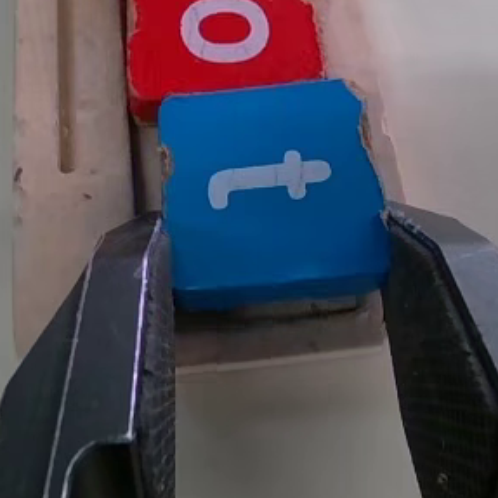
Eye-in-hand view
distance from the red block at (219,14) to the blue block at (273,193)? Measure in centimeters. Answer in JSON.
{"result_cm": 3.6}
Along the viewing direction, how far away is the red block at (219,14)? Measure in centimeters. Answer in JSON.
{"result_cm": 11.6}
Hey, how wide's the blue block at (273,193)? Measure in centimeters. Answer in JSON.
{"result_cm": 3.0}
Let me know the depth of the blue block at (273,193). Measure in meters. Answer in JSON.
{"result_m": 0.096}
